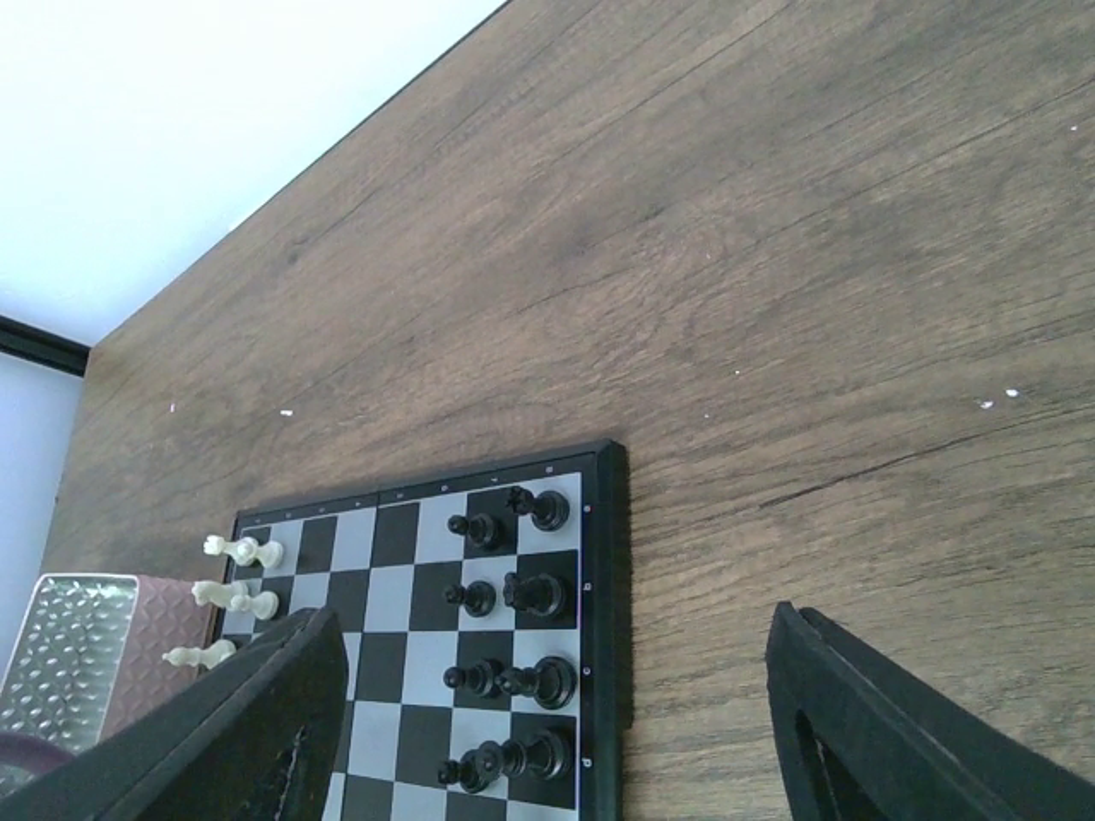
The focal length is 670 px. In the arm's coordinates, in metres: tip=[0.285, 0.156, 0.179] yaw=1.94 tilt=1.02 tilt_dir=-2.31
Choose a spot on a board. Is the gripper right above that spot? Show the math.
Board: at (373, 555)
Going straight down, the gripper lands at: (852, 687)
Gap right in the picture ~ -0.218 m
Gap up in the picture ~ 0.067 m
Picture right, in the arm's axes = (cos(yaw), sin(yaw)) = (cos(1.94), sin(1.94)) = (-0.361, 0.933)
Picture up, in the arm's axes = (-sin(yaw), cos(yaw)) = (-0.933, -0.361)
Move = gap right * picture right + gap up * picture up = -0.218 * (-0.361, 0.933) + 0.067 * (-0.933, -0.361) = (0.016, -0.228) m
Target = tip + move = (0.285, 0.156) + (0.016, -0.228) = (0.301, -0.072) m
Length of the move = sqrt(0.016**2 + (-0.228)**2) = 0.229 m
Lined up (within 0.02 m)? 0.229 >= 0.02, so no
